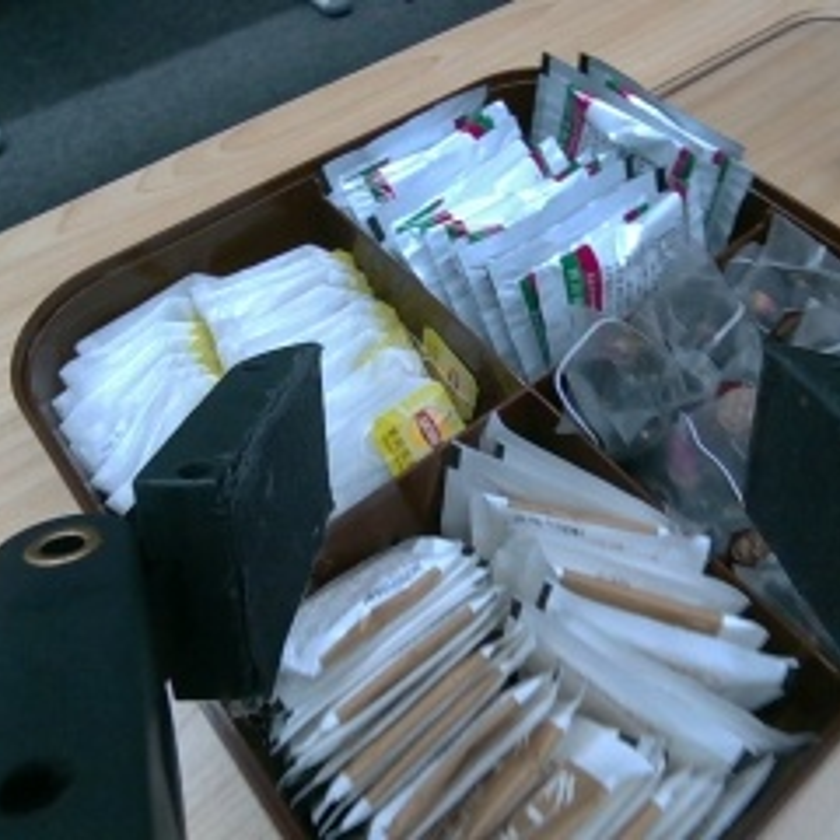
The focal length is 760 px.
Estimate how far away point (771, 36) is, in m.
0.45
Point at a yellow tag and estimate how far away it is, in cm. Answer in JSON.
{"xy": [418, 425], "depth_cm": 26.2}
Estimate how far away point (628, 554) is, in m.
0.21
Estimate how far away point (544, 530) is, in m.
0.21
